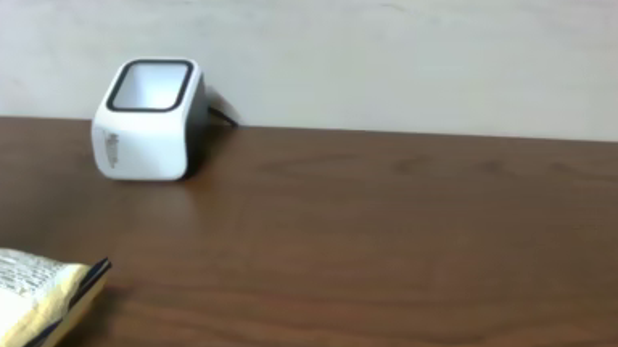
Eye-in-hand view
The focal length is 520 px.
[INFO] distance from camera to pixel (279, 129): 61.2 centimeters
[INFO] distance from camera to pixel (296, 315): 33.8 centimeters
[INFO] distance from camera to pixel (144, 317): 34.5 centimeters
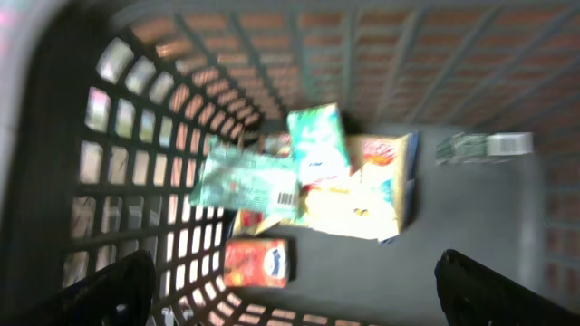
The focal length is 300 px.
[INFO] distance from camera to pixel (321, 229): 34.0 centimeters
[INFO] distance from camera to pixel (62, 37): 16.9 centimeters
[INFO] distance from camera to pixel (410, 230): 34.5 centimeters
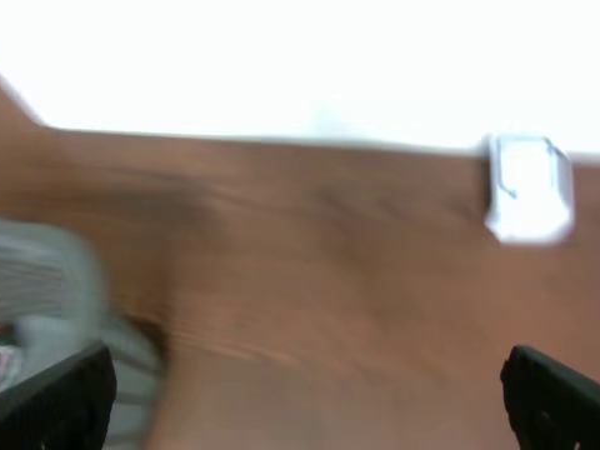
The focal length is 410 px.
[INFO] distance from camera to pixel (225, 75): 56.3 centimeters
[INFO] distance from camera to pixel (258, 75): 55.3 centimeters
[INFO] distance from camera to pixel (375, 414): 48.7 centimeters
